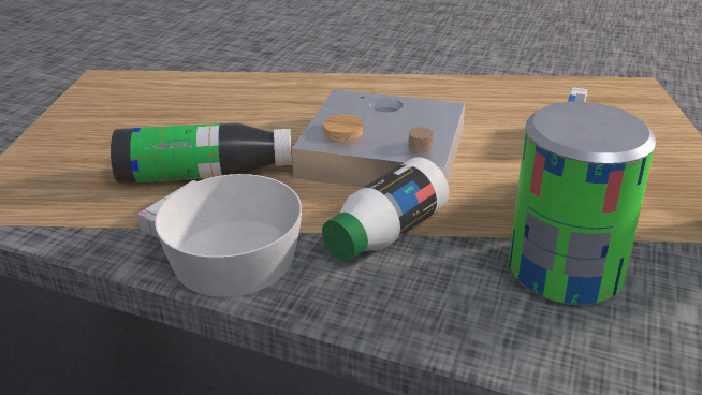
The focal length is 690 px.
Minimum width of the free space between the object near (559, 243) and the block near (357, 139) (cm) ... 7.7
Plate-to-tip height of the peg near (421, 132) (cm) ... 1.3
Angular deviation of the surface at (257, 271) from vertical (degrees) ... 11
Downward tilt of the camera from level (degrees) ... 33
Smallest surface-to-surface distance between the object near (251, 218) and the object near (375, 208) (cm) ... 1.5
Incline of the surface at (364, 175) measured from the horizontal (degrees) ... 90
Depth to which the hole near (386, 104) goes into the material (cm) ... 1.0
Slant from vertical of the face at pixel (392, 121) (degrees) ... 90
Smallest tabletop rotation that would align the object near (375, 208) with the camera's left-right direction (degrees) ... 47
